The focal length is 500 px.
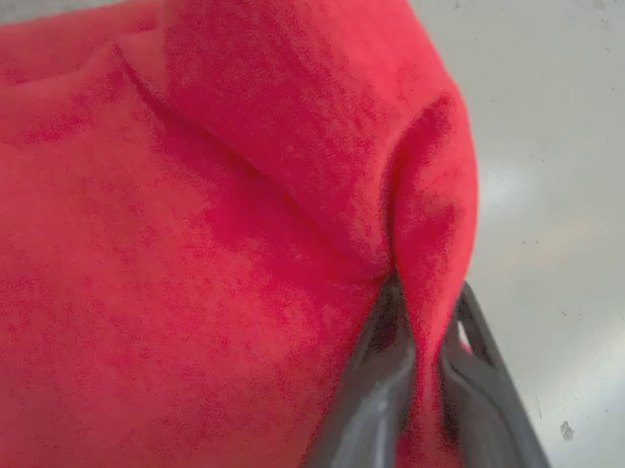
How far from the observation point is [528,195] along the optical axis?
0.381m

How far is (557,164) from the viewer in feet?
1.272

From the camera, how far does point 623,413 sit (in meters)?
0.382

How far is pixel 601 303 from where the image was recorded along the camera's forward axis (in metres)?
0.370

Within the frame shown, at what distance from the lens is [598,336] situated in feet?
1.209

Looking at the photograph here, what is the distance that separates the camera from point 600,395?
1.236 ft

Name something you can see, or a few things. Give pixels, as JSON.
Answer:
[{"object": "red garment", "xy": [61, 283]}]

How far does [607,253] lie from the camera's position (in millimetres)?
378
